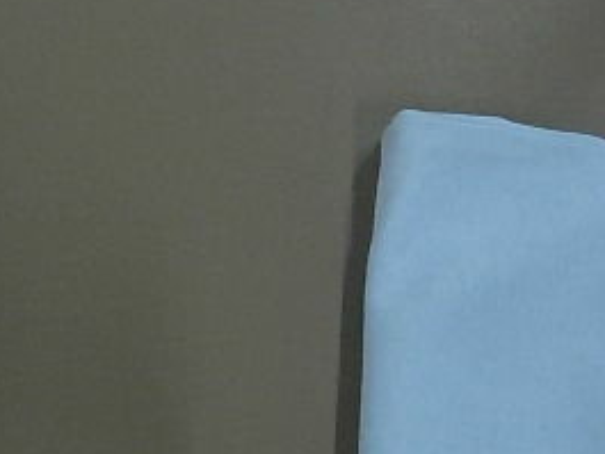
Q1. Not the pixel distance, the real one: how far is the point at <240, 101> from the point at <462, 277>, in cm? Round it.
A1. 8

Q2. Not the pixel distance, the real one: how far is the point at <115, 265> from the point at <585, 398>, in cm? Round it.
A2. 14

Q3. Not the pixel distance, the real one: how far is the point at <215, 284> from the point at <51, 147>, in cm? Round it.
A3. 6

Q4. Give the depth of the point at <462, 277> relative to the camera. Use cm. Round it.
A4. 30

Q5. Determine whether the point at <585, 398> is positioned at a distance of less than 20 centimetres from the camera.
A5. No

